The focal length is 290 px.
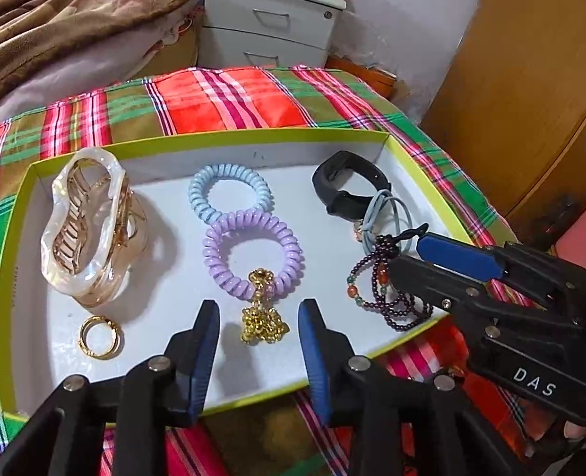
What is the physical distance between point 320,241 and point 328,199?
0.03 meters

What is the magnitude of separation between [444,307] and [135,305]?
151 mm

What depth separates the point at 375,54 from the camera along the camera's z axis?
95.0cm

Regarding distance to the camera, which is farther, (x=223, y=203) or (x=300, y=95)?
(x=300, y=95)

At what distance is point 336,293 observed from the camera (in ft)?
0.54

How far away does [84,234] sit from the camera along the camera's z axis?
125mm

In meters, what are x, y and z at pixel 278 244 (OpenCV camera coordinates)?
(-0.009, 0.004, 0.173)

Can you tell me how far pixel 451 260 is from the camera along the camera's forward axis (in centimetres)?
16.3

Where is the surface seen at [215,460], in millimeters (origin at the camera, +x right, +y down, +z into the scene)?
(-31, 101, 100)

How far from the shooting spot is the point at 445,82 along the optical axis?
107.9cm

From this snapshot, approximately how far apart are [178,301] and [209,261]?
0.03 meters

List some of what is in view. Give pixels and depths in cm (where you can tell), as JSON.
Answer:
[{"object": "dark bead bracelet", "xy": [381, 290]}, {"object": "black wristband", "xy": [348, 181], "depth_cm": 22.7}, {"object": "purple coil tie", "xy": [252, 255]}, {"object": "gold chain", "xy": [262, 323]}, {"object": "grey elastic", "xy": [385, 214]}, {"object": "blue coil hair tie", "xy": [232, 192]}]

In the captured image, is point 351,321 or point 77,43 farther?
point 77,43

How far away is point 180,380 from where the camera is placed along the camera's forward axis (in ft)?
0.23

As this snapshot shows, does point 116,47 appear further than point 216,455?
Yes

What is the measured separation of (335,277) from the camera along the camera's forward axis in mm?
171

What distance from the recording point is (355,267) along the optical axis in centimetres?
17.2

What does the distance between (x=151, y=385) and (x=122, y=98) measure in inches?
10.04
